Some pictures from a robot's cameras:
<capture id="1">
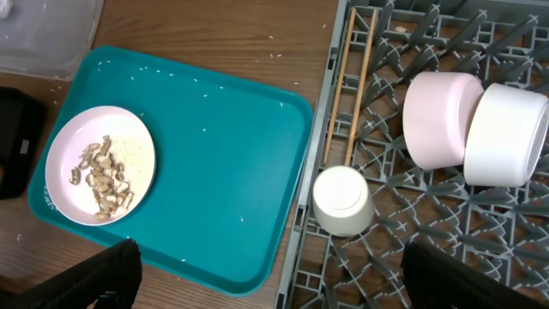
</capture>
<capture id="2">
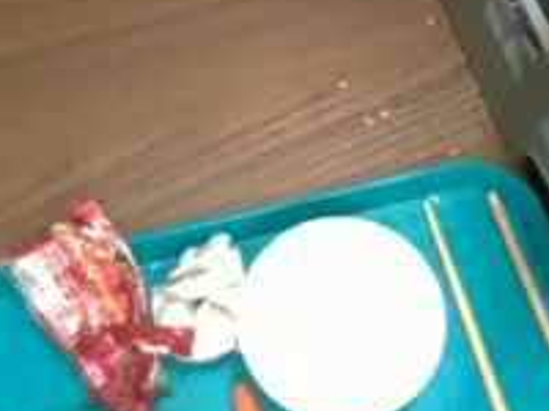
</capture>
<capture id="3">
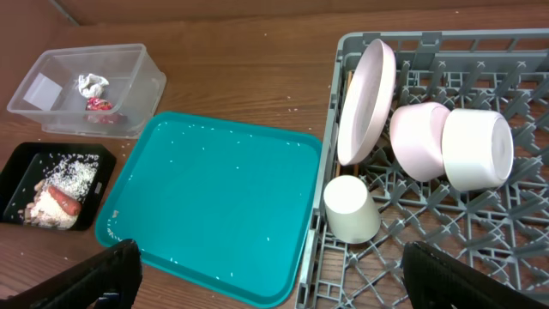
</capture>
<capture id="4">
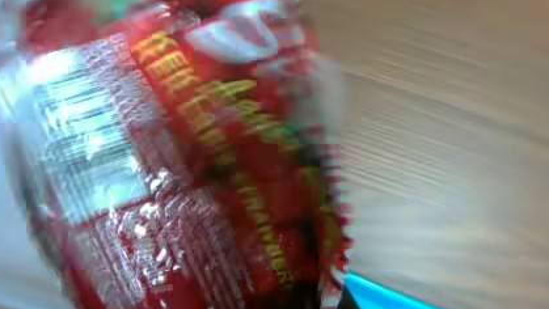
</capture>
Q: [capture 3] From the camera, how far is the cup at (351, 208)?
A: 13.9 inches from the camera.
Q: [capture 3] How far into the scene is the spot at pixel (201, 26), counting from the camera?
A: 30.3 inches or so.
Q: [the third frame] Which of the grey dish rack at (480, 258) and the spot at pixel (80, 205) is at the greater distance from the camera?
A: The spot at pixel (80, 205) is more distant.
